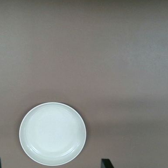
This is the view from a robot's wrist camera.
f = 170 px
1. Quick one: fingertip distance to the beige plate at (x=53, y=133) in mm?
362 millimetres
